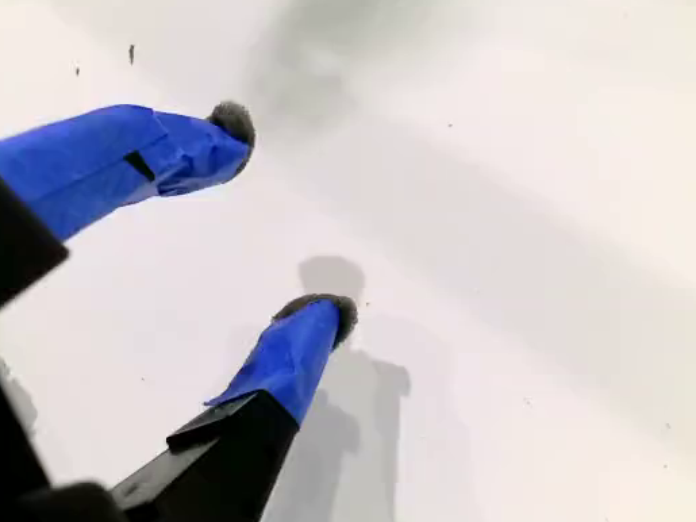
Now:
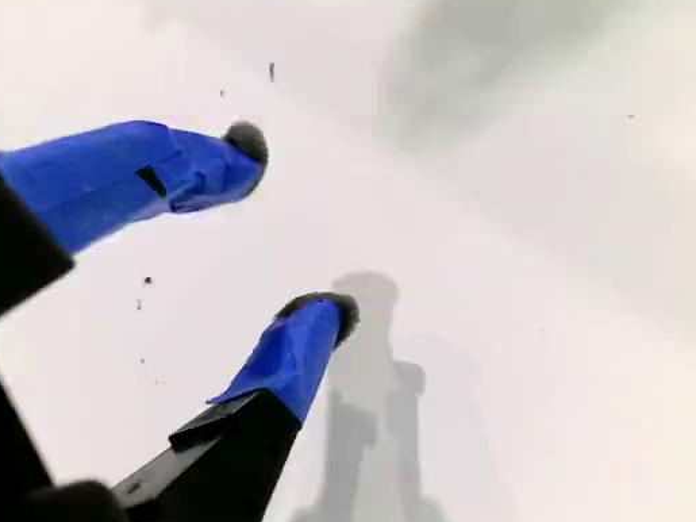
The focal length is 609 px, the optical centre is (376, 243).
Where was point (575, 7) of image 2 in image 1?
[410, 11]
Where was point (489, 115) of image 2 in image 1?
[336, 103]
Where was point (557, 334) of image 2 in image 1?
[385, 295]
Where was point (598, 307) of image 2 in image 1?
[418, 272]
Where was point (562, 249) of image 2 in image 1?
[392, 223]
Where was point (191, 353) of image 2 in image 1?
[47, 319]
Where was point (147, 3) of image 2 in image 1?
out of view
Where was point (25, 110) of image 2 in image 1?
out of view
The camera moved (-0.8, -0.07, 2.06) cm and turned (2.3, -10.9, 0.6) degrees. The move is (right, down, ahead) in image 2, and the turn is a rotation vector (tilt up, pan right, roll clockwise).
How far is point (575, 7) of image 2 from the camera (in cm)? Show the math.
Match in image 1: (410, 11)
Lens distortion: small
Without the rotation = (410, 11) rotated by (-2.3, 10.9, -0.6) degrees = (525, 31)
Shift in x = 525 − 575 = -50 px
Pixels from centre = 525 − 376 = 149 px
Depth = (focal length × move right − pixels from centre × move ahead) ÷ shift = (609 × (-0.8) − 149 × 2.06) ÷ (-50) = (-487.2 − 306.94) ÷ (-50) = -794.14 ÷ (-50) = 15.9 cm
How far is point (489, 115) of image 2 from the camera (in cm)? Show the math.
Match in image 1: (336, 103)
Lens distortion: small
Without the rotation = (336, 103) rotated by (-2.3, 10.9, -0.6) degrees = (451, 128)
Shift in x = 451 − 489 = -38 px
Pixels from centre = 451 − 376 = 75 px
Depth = (focal length × move right − pixels from centre × move ahead) ÷ shift = (609 × (-0.8) − 75 × 2.06) ÷ (-38) = (-487.2 − 154.5) ÷ (-38) = -641.7 ÷ (-38) = 16.9 cm
